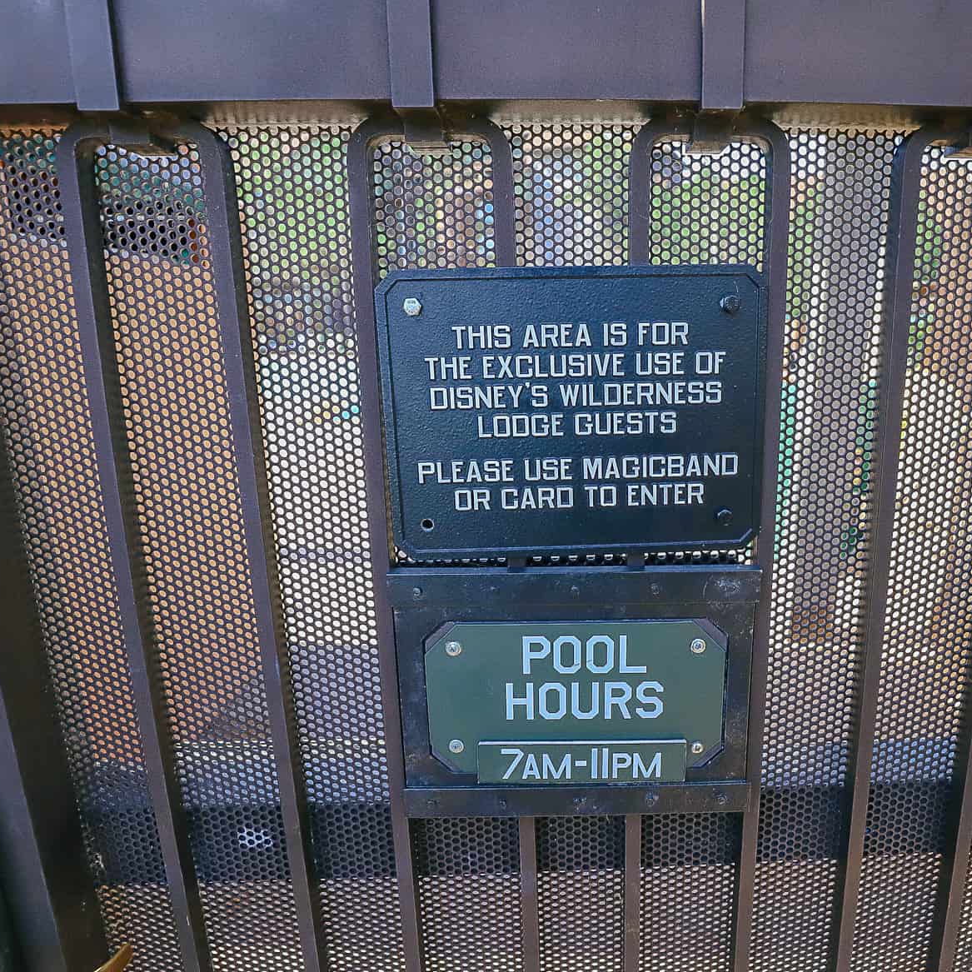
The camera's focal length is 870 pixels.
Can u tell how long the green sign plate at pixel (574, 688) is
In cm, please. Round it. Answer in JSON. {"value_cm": 24}
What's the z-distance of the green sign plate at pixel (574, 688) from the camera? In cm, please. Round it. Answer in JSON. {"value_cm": 69}
